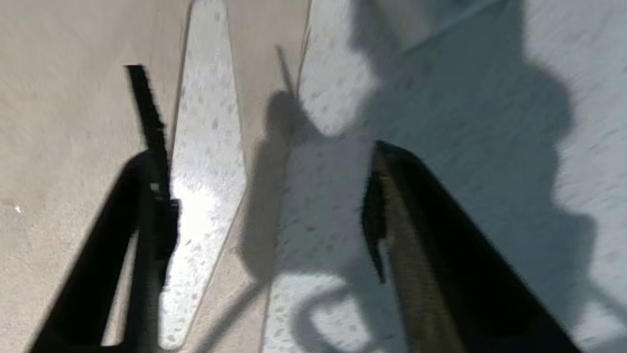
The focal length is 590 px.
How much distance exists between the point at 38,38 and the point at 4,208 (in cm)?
7.1

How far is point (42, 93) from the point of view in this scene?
22.5 cm

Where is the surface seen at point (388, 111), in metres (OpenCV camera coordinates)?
(0.029, -0.027, 0.251)

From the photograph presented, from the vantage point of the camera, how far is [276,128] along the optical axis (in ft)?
0.797

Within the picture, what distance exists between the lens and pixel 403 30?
23.0cm

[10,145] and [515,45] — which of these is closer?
[10,145]

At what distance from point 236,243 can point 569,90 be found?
0.149 m

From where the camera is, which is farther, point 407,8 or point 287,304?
point 287,304

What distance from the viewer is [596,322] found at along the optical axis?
266 millimetres

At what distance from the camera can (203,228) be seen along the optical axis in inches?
9.32

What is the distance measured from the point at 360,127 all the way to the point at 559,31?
0.289ft

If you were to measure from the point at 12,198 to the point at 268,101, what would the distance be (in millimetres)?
113

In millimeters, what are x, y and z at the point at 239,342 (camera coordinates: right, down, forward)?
(-32, 70, 245)

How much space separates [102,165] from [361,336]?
0.430 ft

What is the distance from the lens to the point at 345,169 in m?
0.251

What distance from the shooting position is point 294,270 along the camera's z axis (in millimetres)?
250

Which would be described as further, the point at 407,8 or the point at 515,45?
the point at 515,45

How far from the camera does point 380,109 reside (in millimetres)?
250

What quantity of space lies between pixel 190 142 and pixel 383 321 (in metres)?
0.112

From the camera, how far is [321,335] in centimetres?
25.4

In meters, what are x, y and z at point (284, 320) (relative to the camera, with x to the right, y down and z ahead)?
(-0.014, 0.061, 0.251)
